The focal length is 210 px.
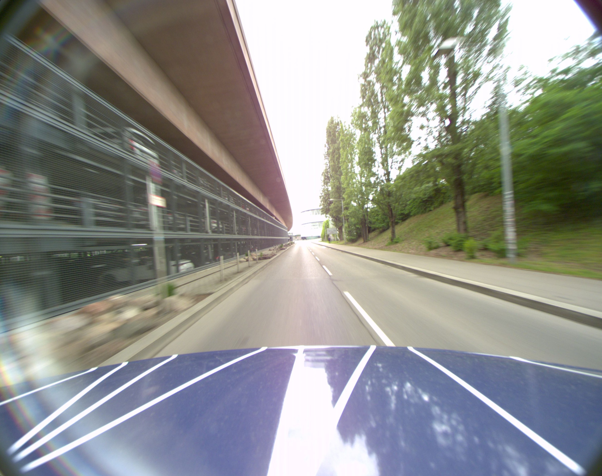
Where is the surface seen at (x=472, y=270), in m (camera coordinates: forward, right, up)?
(8.09, 6.50, -1.14)

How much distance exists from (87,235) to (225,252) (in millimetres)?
9663

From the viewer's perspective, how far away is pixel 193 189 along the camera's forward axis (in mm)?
11213

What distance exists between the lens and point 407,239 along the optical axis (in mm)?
21341

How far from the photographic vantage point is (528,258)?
8887mm

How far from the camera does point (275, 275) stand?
402 inches

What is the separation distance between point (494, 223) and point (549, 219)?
9.49 feet

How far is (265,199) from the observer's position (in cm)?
3733

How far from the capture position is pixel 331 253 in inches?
849

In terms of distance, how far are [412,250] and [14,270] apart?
20.0 m

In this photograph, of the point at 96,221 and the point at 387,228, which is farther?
the point at 387,228

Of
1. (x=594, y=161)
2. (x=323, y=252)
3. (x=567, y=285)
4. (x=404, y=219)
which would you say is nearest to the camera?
(x=567, y=285)

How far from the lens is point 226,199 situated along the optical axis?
61.4ft

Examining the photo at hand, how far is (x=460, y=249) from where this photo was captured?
1222 cm

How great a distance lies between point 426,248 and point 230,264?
15108mm

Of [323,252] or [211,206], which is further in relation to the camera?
[323,252]

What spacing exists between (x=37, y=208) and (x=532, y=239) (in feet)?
58.4

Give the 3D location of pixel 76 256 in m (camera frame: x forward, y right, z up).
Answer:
(5.25, -5.61, -0.41)

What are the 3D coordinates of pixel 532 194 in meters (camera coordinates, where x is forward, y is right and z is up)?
(9.74, 10.62, 2.10)

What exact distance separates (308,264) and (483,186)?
1853 cm

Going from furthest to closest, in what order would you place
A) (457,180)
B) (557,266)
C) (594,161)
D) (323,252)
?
1. (323,252)
2. (457,180)
3. (594,161)
4. (557,266)

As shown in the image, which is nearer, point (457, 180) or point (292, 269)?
point (292, 269)

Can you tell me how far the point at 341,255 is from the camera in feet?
63.1
